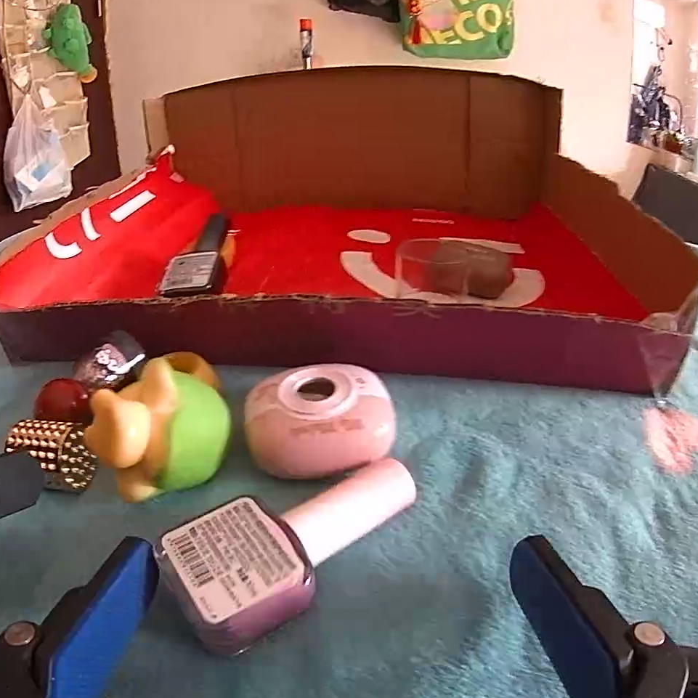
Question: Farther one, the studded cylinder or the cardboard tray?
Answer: cardboard tray

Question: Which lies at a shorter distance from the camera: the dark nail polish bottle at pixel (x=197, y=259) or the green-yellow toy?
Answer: green-yellow toy

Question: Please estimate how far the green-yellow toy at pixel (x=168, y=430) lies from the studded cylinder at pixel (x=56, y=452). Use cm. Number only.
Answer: 5.0

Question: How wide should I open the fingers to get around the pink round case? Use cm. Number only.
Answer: 4.9

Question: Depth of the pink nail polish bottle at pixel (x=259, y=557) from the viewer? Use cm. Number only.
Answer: 10.1

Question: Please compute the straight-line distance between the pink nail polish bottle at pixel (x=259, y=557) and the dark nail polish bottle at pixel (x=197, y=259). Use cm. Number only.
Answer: 18.4

